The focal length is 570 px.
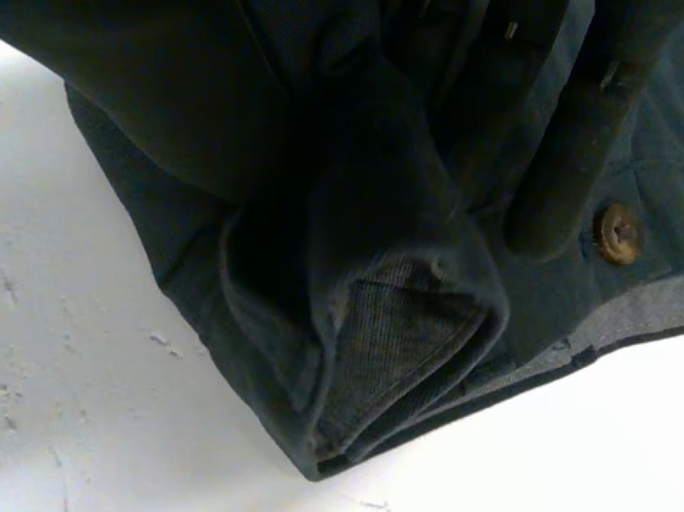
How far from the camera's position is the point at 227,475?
13.0cm

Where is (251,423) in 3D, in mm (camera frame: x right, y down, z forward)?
(-21, 39, 133)

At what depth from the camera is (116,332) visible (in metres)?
0.127

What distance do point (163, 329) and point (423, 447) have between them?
2.79 inches

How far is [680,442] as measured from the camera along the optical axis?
18.1cm

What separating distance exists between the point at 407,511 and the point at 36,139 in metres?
0.123

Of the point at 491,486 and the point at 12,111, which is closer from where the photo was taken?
the point at 12,111

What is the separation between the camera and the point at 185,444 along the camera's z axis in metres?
0.128

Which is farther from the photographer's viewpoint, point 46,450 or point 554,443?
point 554,443

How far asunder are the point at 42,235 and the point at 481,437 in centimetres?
11.9

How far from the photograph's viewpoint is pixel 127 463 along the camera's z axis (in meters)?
0.124

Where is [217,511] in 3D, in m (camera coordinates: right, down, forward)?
(-0.027, 0.056, 0.127)

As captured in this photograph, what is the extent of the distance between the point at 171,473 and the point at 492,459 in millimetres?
83

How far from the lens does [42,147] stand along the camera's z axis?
0.414 feet

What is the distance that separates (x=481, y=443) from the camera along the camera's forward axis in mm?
152

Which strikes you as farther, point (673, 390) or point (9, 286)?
point (673, 390)

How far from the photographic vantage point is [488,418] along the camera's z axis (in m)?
0.155

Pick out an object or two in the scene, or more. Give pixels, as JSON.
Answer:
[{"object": "button", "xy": [614, 230]}]
